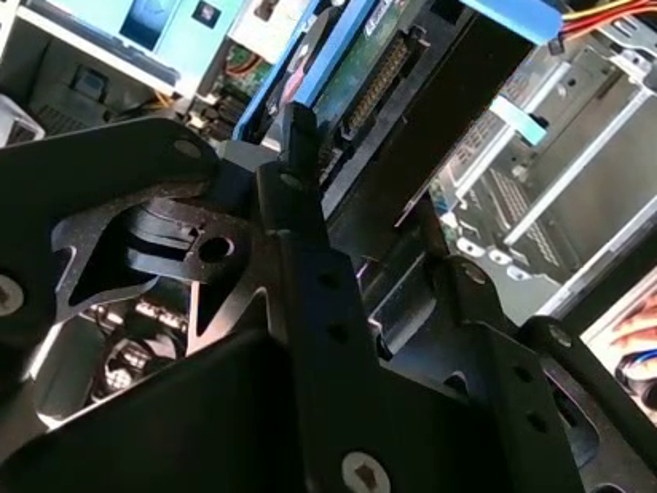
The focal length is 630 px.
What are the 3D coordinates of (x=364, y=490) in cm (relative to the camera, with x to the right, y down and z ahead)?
(0.4, 2.5, 6.6)

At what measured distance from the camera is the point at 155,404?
70 millimetres

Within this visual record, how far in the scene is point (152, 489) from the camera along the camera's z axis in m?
0.06

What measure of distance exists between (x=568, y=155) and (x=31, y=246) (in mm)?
438

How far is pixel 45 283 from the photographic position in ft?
0.24

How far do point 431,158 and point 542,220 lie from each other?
320 millimetres

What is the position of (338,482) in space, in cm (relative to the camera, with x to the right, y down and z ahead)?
(0.1, 2.4, 6.5)

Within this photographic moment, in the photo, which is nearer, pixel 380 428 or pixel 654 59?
pixel 380 428

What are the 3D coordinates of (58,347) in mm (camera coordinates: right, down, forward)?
(-196, 73, 451)

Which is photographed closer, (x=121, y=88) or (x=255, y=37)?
(x=255, y=37)

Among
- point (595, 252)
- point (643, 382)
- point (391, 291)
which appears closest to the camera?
point (391, 291)

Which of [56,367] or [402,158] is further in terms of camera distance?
[56,367]

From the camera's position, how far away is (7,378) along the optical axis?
2.64 inches

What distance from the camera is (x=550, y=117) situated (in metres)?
0.47

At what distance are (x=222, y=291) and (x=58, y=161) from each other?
3.8 centimetres

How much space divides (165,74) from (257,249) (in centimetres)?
21.5

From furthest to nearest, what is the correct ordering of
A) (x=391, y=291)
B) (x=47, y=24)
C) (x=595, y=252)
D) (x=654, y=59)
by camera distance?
(x=595, y=252) → (x=654, y=59) → (x=47, y=24) → (x=391, y=291)

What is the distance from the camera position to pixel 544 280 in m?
0.36

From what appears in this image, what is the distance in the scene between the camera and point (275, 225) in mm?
104

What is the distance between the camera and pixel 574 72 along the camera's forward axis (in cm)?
45.4

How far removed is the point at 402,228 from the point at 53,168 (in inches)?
3.26

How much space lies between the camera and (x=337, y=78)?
0.16 m

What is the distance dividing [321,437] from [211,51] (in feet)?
0.79
